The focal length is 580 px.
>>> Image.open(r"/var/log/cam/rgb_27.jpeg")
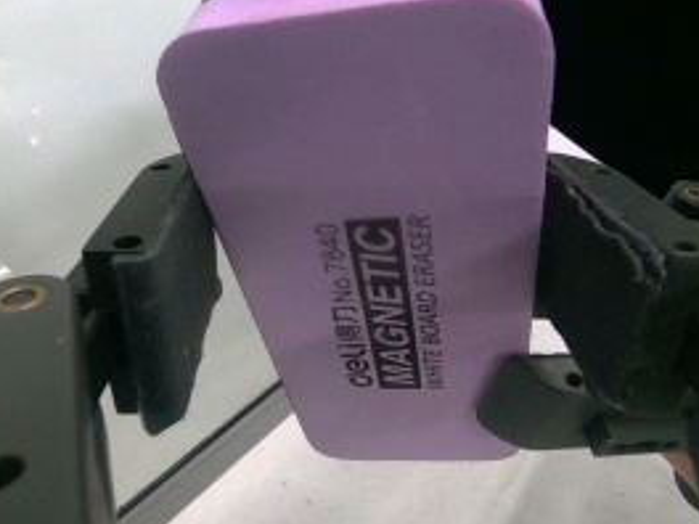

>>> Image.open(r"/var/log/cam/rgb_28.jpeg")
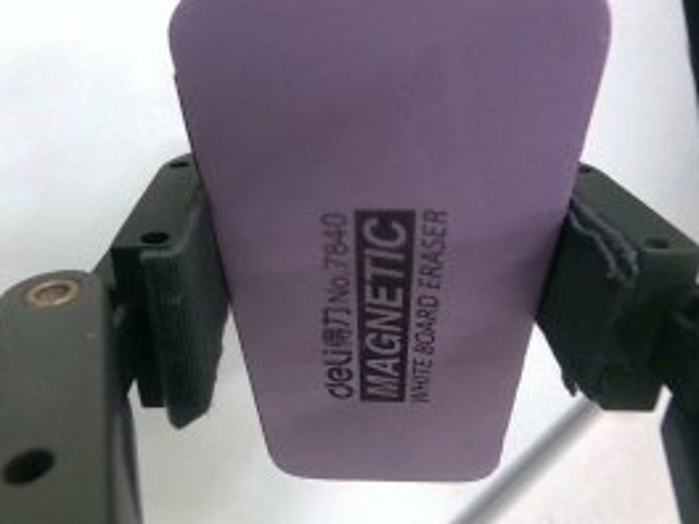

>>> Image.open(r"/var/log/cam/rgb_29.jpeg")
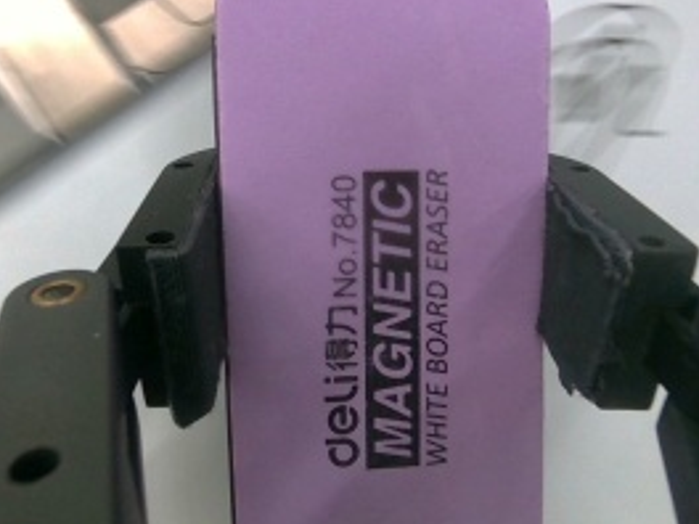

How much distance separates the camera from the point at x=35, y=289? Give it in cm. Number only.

7.6

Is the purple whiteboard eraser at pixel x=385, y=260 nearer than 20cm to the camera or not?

yep

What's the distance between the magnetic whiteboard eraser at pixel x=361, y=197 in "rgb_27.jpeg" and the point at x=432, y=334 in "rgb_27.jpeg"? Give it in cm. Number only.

3.3

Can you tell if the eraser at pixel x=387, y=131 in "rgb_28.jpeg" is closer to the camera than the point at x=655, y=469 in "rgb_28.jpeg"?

yep

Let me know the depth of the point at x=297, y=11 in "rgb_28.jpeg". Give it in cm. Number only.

7.3

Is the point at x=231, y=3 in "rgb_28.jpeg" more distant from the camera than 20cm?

nope

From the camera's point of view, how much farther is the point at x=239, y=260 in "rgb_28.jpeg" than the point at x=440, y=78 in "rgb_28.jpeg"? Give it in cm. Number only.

2.0

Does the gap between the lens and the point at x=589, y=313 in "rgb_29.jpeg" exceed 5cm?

yep

